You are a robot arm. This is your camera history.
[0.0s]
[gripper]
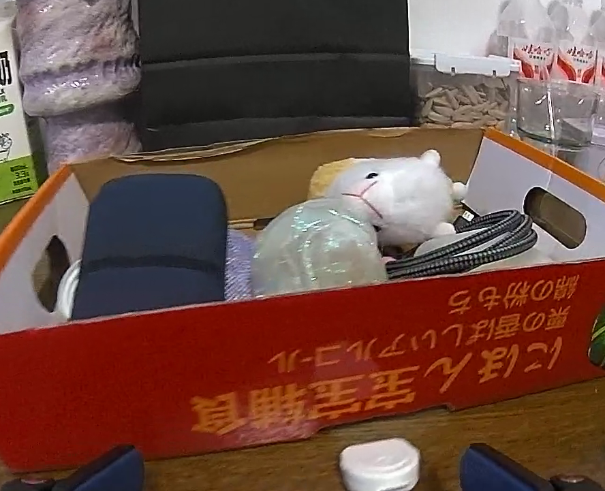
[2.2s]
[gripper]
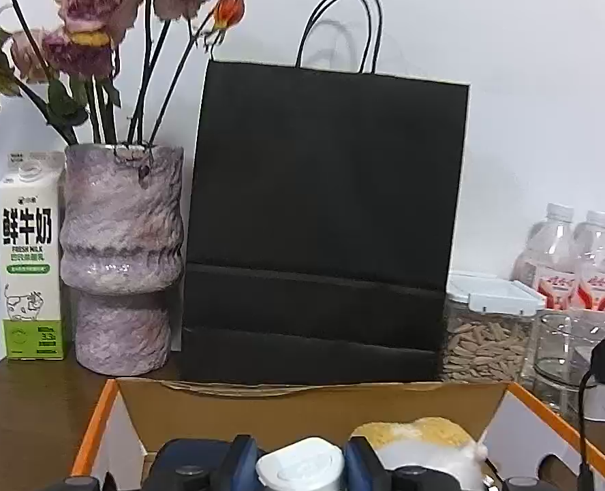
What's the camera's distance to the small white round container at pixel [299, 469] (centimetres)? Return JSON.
{"answer_cm": 12.5}
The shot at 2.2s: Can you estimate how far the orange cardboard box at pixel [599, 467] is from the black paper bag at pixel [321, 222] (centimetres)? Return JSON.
{"answer_cm": 32.0}
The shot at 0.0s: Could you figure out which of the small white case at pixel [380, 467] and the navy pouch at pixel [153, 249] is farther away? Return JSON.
{"answer": "navy pouch"}
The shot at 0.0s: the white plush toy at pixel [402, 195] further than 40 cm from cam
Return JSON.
{"answer": false}
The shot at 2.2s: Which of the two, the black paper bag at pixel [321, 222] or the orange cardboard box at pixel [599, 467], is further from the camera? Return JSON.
{"answer": "black paper bag"}
